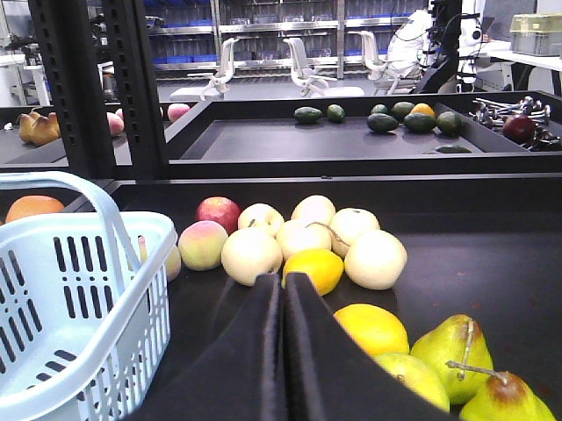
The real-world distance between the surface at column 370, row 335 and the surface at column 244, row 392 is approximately 39.9 centimeters.
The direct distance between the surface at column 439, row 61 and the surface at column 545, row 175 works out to 180.0 centimeters.
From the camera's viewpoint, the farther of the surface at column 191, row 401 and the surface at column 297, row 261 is the surface at column 297, row 261.
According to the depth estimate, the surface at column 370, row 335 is 43.6 centimeters from the camera.
